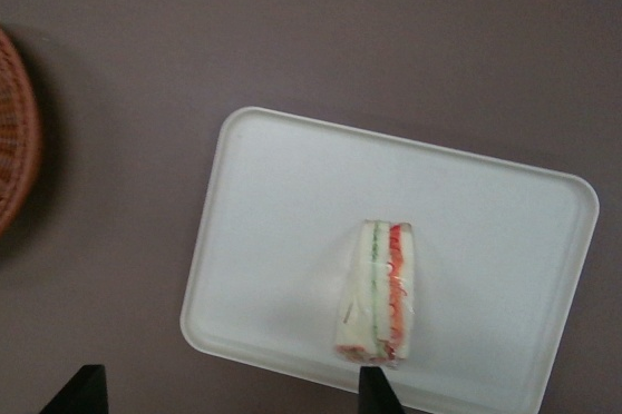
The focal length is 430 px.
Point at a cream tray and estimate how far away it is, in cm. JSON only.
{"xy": [277, 206], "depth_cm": 45.6}
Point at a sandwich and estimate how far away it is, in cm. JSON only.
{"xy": [378, 291], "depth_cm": 38.6}
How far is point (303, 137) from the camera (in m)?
0.448
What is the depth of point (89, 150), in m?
0.475
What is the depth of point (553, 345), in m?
0.434
